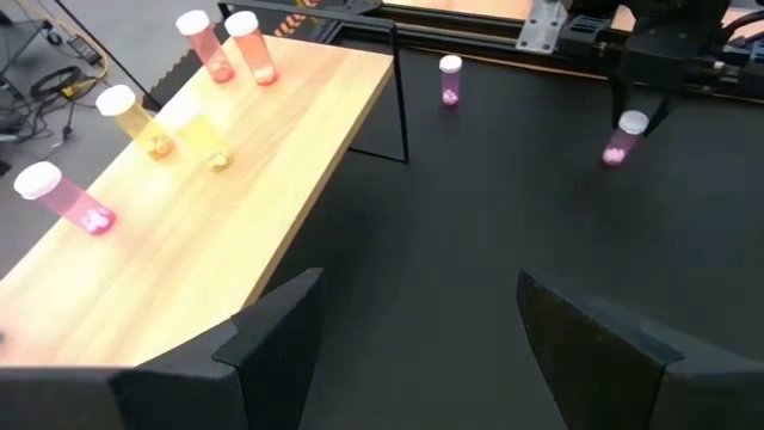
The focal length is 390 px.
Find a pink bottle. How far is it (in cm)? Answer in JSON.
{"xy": [41, 184], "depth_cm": 25.4}
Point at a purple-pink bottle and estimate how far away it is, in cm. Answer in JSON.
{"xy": [633, 123], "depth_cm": 39.1}
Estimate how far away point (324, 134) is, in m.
0.327
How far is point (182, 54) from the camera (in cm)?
221.1
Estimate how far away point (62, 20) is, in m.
2.550
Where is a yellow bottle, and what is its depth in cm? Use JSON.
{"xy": [117, 105], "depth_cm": 29.2}
